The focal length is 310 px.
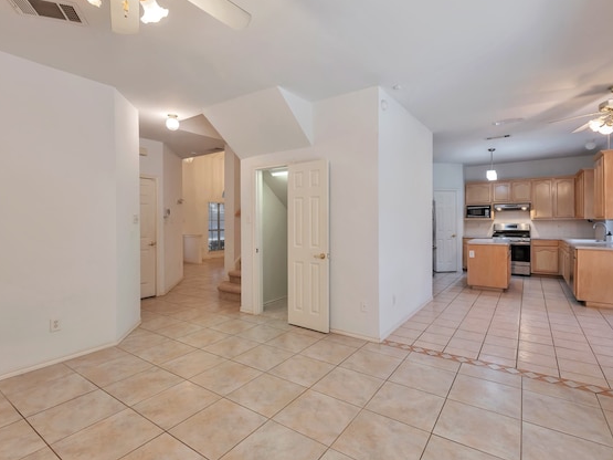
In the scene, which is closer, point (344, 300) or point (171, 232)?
point (344, 300)

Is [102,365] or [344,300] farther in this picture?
[344,300]

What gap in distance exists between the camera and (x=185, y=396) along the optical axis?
2473mm

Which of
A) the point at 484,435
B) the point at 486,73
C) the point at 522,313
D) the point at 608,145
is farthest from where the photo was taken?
the point at 608,145

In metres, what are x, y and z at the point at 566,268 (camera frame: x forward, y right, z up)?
(6.07, 5.12, -0.75)

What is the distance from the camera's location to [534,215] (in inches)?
295

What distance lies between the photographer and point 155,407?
234cm

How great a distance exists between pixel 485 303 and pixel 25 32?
6.41 meters

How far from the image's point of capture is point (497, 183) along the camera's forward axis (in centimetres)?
790

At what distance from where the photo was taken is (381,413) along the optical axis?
87.5 inches

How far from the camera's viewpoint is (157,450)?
1.89 m

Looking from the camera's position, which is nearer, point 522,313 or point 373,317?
point 373,317

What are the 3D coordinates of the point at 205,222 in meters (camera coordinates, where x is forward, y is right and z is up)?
(10.90, -3.52, 0.25)

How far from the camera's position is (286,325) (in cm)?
410

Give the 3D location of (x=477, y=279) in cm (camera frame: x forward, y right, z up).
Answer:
(599, 332, -95)

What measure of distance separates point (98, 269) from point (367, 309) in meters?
3.01

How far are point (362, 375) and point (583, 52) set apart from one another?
3.50 metres

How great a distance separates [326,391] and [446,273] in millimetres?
6381

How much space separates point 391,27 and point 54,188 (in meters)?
3.44

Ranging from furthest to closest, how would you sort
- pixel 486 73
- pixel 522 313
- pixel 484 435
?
pixel 522 313 → pixel 486 73 → pixel 484 435

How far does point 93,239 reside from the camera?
11.1 ft

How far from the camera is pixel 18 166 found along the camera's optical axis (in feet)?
9.55

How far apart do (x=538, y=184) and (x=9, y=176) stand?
9471 millimetres
